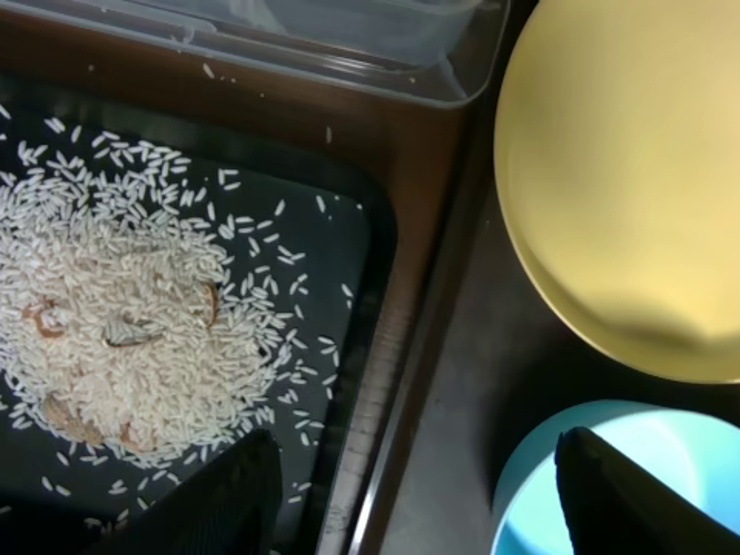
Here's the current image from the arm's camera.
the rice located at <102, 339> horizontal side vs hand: left
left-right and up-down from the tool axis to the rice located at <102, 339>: left 122 mm and down 36 mm
